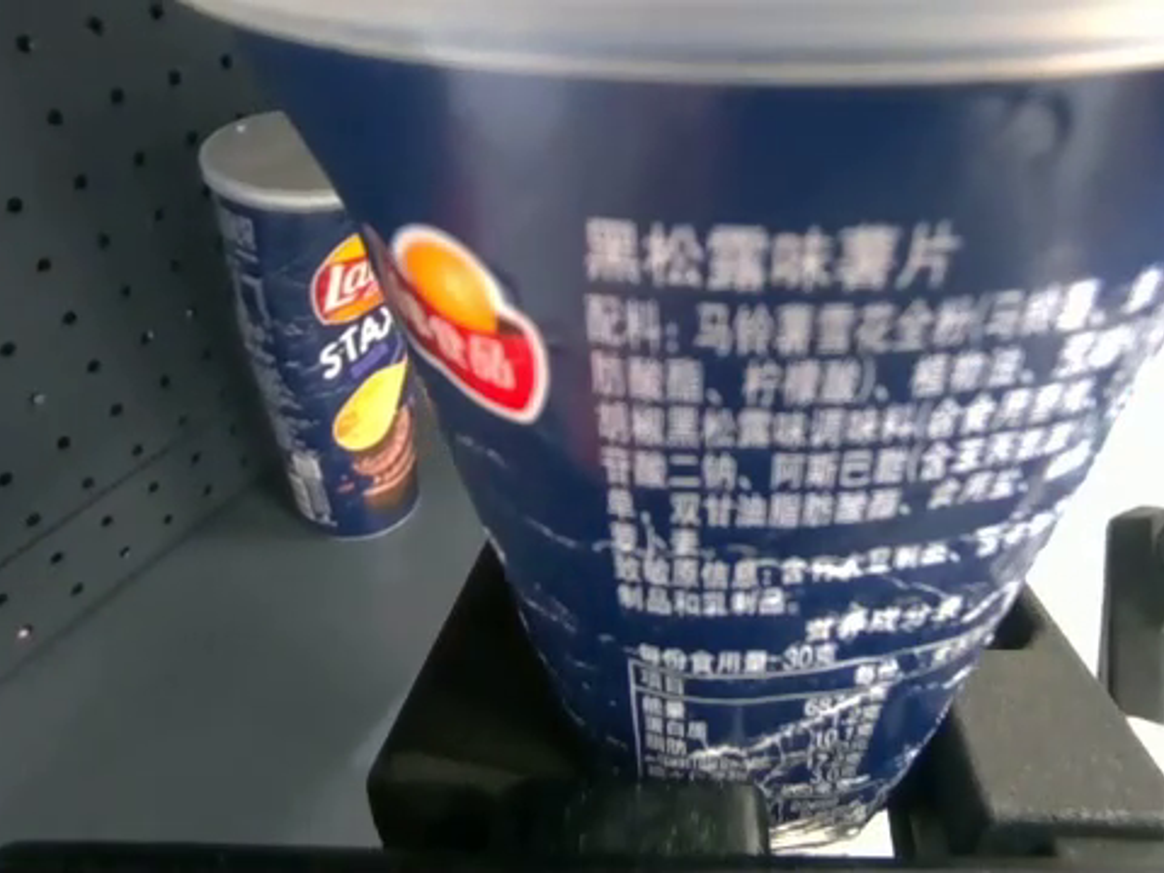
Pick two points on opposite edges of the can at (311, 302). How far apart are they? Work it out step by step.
True size ≈ 21.0 cm
Endpoints: (253, 118), (384, 532)
Apparent size = √((384 - 253)² + (532 - 118)²) = 434 px
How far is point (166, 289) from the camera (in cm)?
35.7
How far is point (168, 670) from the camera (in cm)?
36.5
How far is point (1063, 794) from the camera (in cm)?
6.6
